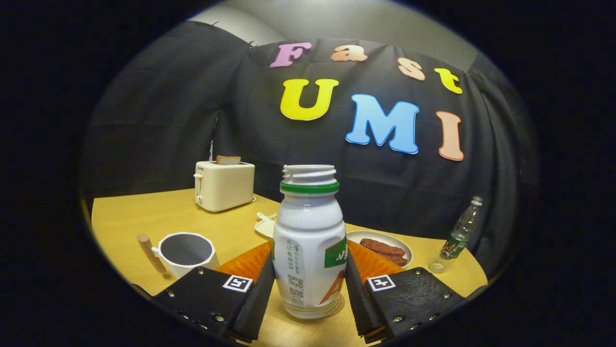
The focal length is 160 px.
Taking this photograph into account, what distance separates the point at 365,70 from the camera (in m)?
0.545

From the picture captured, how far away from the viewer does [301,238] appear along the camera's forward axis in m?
0.087

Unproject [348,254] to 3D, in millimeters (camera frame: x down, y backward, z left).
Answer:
(68, -111, -30)

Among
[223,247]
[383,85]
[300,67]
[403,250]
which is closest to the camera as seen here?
[223,247]

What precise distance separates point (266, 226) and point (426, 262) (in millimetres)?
460

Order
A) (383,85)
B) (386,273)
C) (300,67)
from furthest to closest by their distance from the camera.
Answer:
(300,67), (383,85), (386,273)

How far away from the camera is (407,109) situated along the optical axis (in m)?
0.520

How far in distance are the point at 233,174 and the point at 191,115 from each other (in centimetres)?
58.0

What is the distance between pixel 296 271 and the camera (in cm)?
8.9

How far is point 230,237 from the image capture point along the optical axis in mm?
309

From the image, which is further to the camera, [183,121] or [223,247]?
[183,121]

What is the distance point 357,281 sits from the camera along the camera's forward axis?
7.4cm

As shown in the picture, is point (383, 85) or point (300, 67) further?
point (300, 67)

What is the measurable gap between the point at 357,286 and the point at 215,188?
44.9 centimetres

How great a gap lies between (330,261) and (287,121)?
0.713 m

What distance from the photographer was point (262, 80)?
27.90 inches

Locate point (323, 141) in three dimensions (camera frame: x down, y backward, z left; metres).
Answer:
(-0.186, -0.646, -0.053)

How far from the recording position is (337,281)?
0.317 feet

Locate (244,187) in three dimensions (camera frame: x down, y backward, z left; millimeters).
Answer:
(31, -504, 228)

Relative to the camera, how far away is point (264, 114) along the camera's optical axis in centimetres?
71.8

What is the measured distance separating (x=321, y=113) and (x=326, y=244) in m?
0.667

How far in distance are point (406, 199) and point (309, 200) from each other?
62.1 cm

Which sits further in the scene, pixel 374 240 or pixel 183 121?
pixel 183 121
